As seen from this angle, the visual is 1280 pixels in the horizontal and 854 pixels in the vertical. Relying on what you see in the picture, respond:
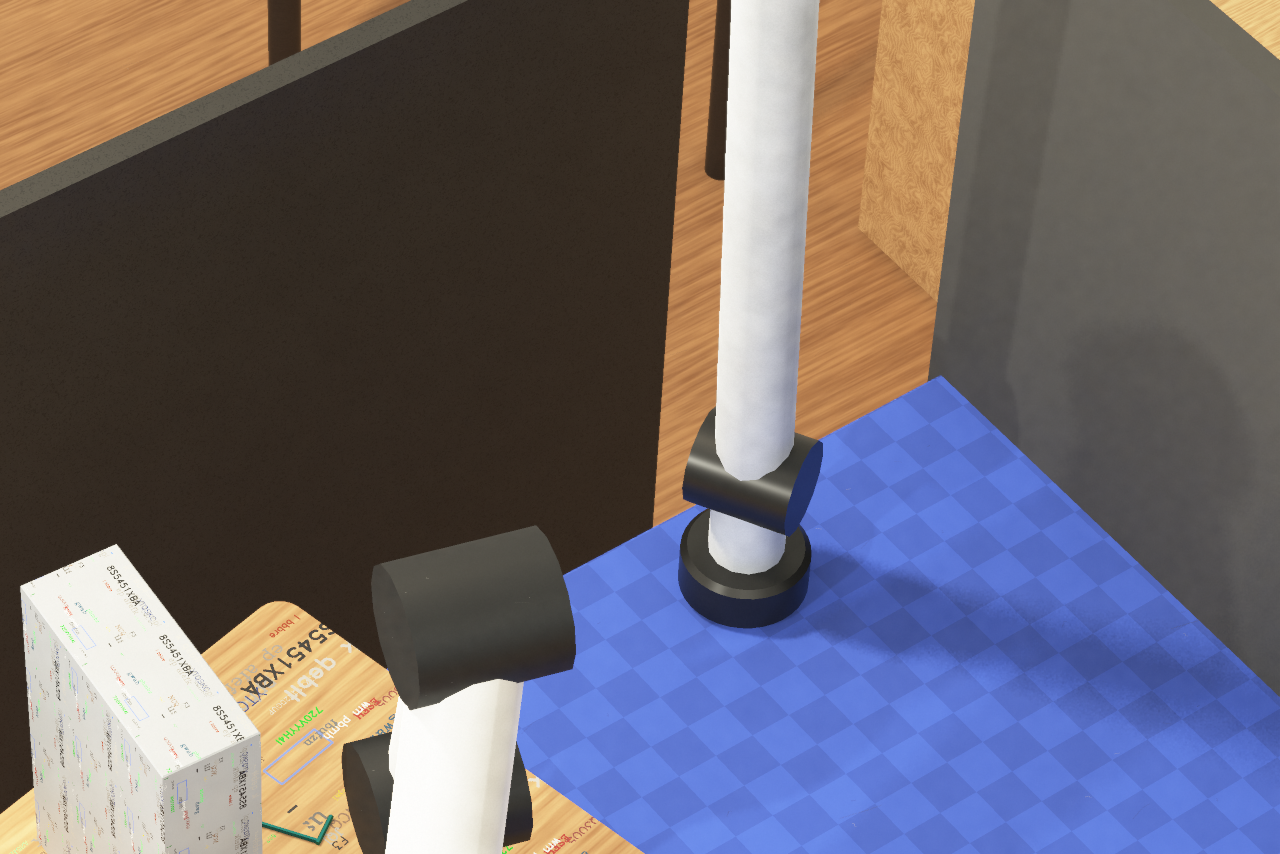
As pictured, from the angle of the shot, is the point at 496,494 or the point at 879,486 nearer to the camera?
the point at 879,486

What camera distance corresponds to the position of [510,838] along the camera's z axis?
2838mm

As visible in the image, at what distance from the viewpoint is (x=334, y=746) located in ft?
9.988

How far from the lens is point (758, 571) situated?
310.7 cm

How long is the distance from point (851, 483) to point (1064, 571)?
5.79 inches

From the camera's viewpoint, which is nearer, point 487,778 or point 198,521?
point 487,778

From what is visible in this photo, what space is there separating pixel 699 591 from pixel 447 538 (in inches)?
20.52

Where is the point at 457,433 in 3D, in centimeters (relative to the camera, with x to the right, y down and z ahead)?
(-12.6, 0.4, 352.8)

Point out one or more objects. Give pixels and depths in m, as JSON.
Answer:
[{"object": "box", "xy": [131, 723], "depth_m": 2.757}]

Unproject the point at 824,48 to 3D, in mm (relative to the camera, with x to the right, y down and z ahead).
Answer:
(164, -336, 4537)

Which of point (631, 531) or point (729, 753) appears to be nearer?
point (729, 753)

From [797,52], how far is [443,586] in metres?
0.361

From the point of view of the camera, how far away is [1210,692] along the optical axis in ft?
10.188

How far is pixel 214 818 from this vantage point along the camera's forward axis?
278.6 cm

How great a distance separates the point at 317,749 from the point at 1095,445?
0.519 metres

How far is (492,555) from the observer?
264.7 cm

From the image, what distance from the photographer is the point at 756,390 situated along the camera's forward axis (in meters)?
2.977

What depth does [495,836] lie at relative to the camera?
267.8cm
